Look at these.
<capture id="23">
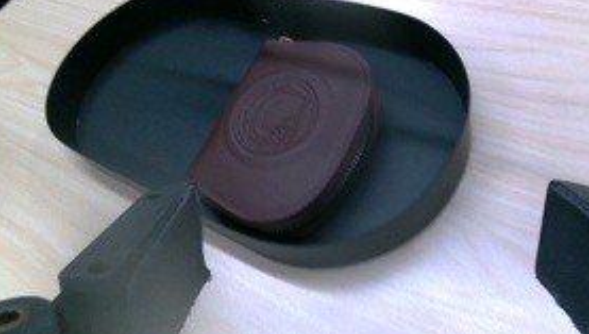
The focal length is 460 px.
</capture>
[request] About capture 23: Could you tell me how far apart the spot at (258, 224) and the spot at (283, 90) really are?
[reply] 8cm.
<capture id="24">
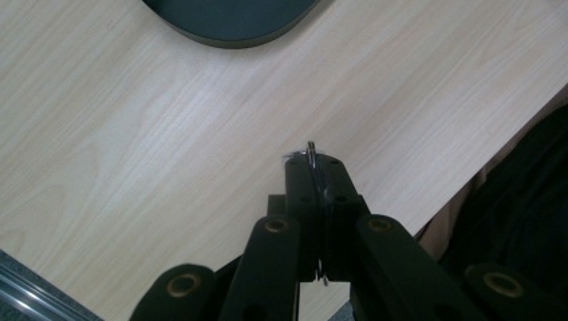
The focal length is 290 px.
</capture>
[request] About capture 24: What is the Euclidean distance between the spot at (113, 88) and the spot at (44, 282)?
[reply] 18cm.
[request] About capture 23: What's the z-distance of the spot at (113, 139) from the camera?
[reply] 33cm.
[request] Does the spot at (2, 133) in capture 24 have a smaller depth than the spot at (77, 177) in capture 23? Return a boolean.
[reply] True
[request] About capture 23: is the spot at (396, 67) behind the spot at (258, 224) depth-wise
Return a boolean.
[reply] True
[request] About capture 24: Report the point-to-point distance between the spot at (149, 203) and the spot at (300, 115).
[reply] 14cm.
